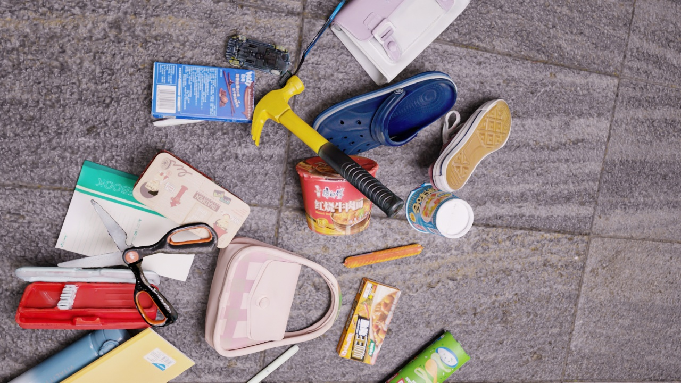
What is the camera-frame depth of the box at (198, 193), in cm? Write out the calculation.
Edges: (144, 170), (239, 229)
Actual size across the line of sight: about 18.0 cm
Size in the image = sqrt((239 - 144)^2 + (229 - 170)^2) = 112 px
Focal length: about 490 px
Depth = focal length * actual size / size in the image = 490 * 18.0 / 112 = 78.8 cm
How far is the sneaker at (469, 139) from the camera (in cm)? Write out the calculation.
Edges: (507, 103), (430, 180)
Actual size across the line of sight: about 19.9 cm
Size in the image = sqrt((507 - 430)^2 + (180 - 103)^2) = 109 px
Depth = focal length * actual size / size in the image = 490 * 19.9 / 109 = 89.5 cm
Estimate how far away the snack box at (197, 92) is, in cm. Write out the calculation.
Edges: (152, 89), (254, 95)
Actual size across the line of sight: about 16.5 cm
Size in the image = sqrt((254 - 152)^2 + (95 - 89)^2) = 102 px
Depth = focal length * actual size / size in the image = 490 * 16.5 / 102 = 79.3 cm
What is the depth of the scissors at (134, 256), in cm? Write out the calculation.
Edges: (60, 262), (171, 323)
Actual size across the line of sight: about 19.0 cm
Size in the image = sqrt((171 - 60)^2 + (323 - 262)^2) = 127 px
Depth = focal length * actual size / size in the image = 490 * 19.0 / 127 = 73.3 cm
